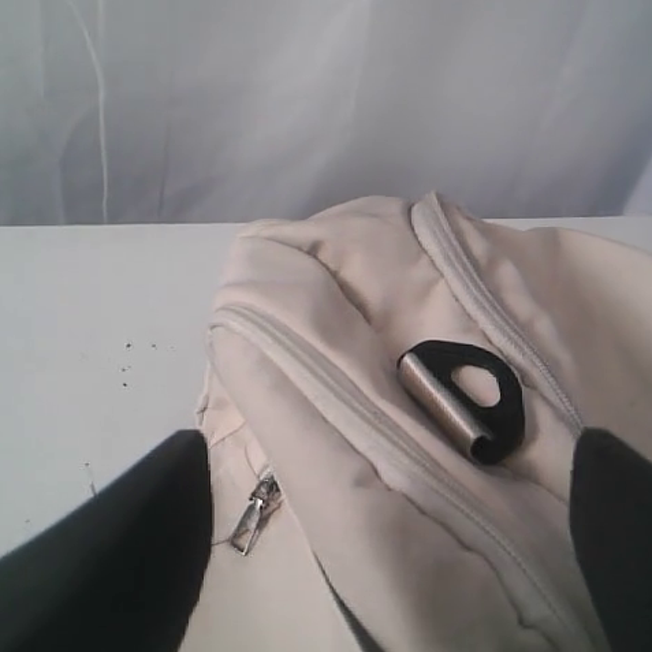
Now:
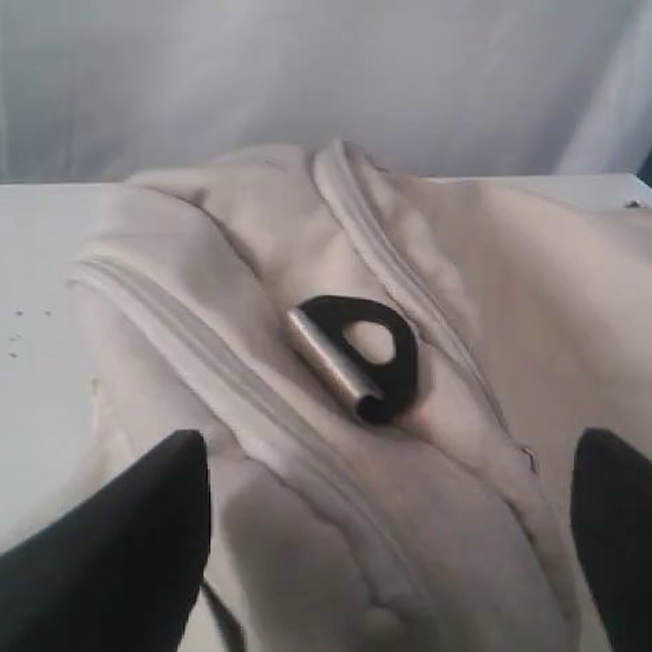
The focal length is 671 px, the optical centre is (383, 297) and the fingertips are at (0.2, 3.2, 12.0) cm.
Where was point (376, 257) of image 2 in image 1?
[476, 304]
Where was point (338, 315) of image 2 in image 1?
[446, 359]
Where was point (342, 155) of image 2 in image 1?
[438, 207]
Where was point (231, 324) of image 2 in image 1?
[357, 367]
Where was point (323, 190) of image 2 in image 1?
[423, 241]
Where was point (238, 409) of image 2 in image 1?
[376, 444]
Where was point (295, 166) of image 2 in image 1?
[397, 218]
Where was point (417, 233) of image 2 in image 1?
[511, 281]
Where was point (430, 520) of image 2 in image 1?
[554, 554]
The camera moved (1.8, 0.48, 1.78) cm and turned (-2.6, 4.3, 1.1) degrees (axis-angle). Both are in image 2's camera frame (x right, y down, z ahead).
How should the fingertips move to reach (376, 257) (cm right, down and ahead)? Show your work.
Match in image 1: (476, 304)
Lens distortion: small
Without the rotation = (476, 304) rotated by (2.6, -4.3, -1.1) degrees = (425, 272)
Disparity in x = 425 - 376 = 49 px
Pixels from centre = 425 - 383 = 42 px
Depth = (focal length * move right - pixels from centre * move ahead) / disparity = (671 * 1.8 - 42 * 1.78) / 49 = (1207.8 - 74.76) / 49 = 1133.04 / 49 = 23.1 cm
Right of the camera = (x - centre x) * depth / focal length = (376 - 383) * 23.1 / 671 = -0.2 cm
Down from the camera = (y - centre y) * depth / focal length = (257 - 297) * 23.1 / 671 = -1.4 cm
From the fingertips = (right, down, depth) - fingertips = (-0.2, -1.4, 23.1) - (0.2, 3.2, 12.0) = (-0.4, -4.6, 11.1) cm
If I closed now, would that point be between the fingertips? no
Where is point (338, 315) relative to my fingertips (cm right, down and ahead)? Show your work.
Match in image 1: (446, 359)
Lens distortion: small
Without the rotation = (446, 359) rotated by (2.6, -4.3, -1.1) degrees = (396, 327)
Disparity in x = 396 - 338 = 58 px
Pixels from centre = 396 - 383 = 13 px
Depth = (focal length * move right - pixels from centre * move ahead) / disparity = (671 * 1.8 - 13 * 1.78) / 58 = (1207.8 - 23.14) / 58 = 1184.66 / 58 = 20.4 cm
Right of the camera = (x - centre x) * depth / focal length = (338 - 383) * 20.4 / 671 = -1.4 cm
Down from the camera = (y - centre y) * depth / focal length = (315 - 297) * 20.4 / 671 = 0.5 cm
From the fingertips = (right, down, depth) - fingertips = (-1.4, 0.5, 20.4) - (0.2, 3.2, 12.0) = (-1.6, -2.7, 8.4) cm
If I closed now, would that point be between the fingertips? no
